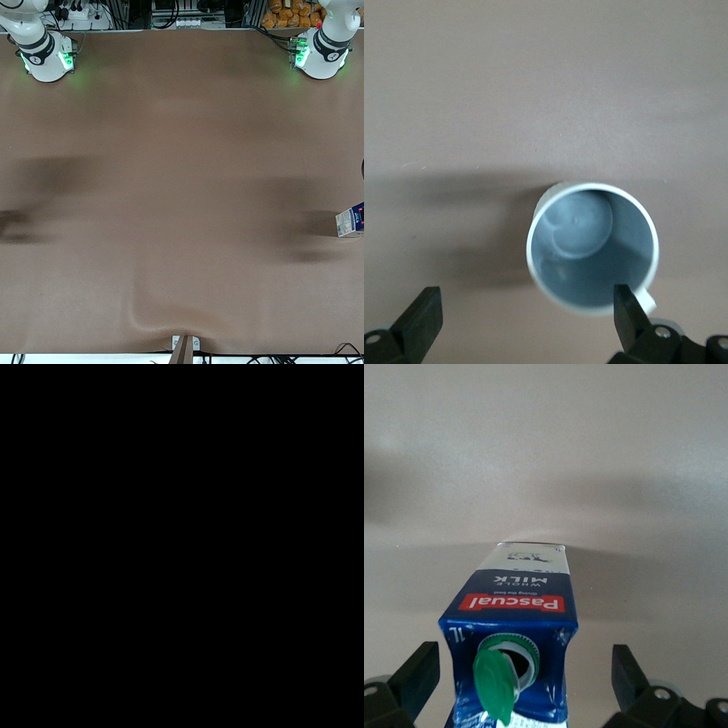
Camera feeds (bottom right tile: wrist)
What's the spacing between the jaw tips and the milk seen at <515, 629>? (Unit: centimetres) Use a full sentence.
The milk seen at <515, 629> sits 3.5 centimetres from the gripper's fingertips.
